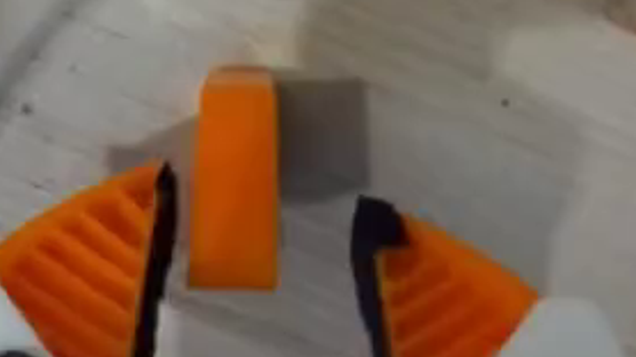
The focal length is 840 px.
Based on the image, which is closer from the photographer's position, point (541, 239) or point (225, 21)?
point (225, 21)

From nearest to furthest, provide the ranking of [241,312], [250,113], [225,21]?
[250,113], [225,21], [241,312]

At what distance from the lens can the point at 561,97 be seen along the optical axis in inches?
10.34

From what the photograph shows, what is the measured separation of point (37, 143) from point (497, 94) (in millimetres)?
142

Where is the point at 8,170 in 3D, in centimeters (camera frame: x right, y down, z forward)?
(-9.6, -0.2, 25.3)

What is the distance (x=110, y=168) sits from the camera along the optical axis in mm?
255

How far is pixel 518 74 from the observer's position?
26.0 centimetres

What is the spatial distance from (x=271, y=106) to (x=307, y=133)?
6.1 centimetres

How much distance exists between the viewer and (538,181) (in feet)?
0.88

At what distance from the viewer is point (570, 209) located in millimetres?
271

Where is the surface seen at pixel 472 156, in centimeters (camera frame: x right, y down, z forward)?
(4.8, -0.7, 26.4)

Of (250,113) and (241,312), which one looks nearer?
(250,113)

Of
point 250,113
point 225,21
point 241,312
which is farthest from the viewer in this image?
point 241,312

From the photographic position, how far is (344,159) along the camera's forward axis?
10.29 inches

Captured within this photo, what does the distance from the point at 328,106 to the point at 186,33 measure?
0.05 m

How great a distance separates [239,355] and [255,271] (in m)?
0.10

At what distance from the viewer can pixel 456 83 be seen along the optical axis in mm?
259

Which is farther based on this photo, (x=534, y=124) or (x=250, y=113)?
(x=534, y=124)

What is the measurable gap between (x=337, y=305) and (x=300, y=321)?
0.042 ft

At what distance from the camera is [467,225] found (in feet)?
0.88

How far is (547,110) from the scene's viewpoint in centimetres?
26.3

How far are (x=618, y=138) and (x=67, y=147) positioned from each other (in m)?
0.17

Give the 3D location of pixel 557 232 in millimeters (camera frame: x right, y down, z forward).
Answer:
(75, 17, 272)
